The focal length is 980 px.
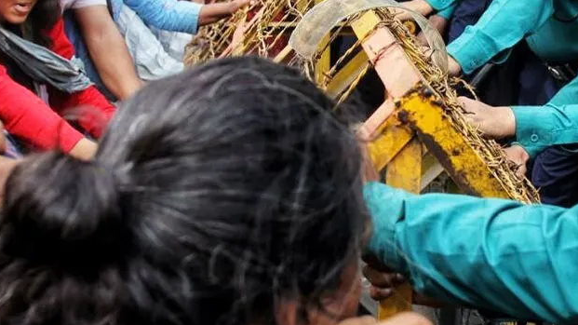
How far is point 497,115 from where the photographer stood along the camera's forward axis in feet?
8.78

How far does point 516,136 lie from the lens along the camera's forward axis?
2910 millimetres

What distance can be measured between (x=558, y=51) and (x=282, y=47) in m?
1.30

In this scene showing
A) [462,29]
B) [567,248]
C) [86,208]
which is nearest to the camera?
[86,208]

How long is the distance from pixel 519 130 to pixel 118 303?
1.95 metres

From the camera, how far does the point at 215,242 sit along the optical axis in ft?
3.78

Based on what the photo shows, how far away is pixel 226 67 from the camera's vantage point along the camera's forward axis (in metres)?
1.24

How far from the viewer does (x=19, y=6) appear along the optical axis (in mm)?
3199

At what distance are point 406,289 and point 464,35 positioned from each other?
2020mm

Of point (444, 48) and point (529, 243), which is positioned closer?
point (529, 243)

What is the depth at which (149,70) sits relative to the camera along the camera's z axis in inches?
169

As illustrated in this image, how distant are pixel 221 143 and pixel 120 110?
167 millimetres

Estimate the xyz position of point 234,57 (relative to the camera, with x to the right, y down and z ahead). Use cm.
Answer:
(-7, -14, 129)

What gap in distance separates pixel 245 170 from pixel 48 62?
7.18 ft

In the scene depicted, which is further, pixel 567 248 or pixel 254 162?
pixel 567 248

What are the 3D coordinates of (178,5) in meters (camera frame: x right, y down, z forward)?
(-0.49, -0.70, 4.36)

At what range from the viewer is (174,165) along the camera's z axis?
1.16 m

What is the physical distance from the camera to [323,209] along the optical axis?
4.04 feet

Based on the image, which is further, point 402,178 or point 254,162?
point 402,178

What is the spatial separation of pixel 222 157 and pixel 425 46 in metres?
1.30

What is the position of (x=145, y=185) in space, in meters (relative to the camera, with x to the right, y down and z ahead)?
(-0.17, 0.03, 1.16)

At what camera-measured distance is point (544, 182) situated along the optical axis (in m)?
4.07

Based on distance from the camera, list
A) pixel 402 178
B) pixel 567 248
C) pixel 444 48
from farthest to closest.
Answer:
pixel 444 48, pixel 402 178, pixel 567 248
